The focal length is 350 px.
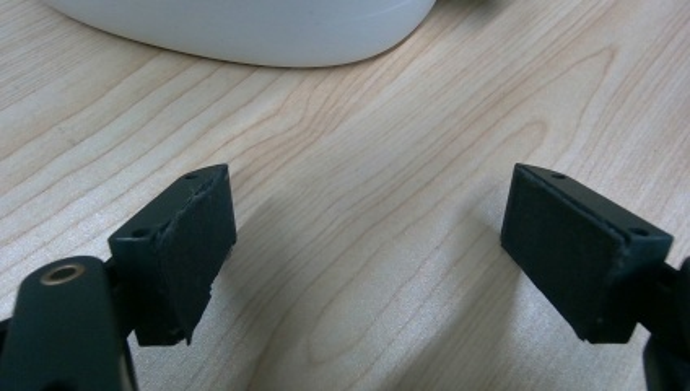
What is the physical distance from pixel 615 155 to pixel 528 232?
0.06 meters

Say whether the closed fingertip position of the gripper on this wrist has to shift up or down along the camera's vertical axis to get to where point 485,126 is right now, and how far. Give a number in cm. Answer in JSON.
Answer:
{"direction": "up", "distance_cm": 2.6}

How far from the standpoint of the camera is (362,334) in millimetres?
93

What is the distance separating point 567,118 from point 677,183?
0.126ft

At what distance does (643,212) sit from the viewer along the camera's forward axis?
0.11 m

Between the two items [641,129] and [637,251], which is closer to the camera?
[637,251]

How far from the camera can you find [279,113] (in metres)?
0.12

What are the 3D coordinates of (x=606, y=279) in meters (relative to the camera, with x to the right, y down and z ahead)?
(0.049, 0.016, 0.066)

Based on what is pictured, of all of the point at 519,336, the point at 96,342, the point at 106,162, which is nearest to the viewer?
the point at 96,342

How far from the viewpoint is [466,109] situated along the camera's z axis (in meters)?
0.12

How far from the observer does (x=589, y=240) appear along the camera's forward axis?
0.07 meters

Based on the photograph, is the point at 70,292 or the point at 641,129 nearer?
the point at 70,292

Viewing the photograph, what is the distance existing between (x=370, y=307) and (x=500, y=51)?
0.11 meters

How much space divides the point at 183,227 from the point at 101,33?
0.12m

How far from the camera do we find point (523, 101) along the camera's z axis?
12.5 cm

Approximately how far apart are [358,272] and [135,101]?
0.320 ft

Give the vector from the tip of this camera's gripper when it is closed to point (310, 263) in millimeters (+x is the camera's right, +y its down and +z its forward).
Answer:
(-20, 17, -11)

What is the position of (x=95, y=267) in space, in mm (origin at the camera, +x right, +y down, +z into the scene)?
(-45, 13, 63)

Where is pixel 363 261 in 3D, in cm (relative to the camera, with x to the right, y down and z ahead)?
(0.5, 1.9, 10.1)

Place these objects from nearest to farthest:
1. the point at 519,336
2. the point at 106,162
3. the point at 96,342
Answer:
the point at 96,342 < the point at 519,336 < the point at 106,162

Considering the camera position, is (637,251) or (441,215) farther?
(441,215)

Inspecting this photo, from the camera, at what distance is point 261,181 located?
111mm

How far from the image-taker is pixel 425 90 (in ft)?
0.42

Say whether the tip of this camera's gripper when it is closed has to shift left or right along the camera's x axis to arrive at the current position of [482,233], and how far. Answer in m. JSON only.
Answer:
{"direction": "right", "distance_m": 0.031}

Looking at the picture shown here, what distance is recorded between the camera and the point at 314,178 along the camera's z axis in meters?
0.11

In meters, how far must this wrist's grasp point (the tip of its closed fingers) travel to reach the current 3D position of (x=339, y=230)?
0.02

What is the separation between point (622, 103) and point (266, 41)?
128 mm
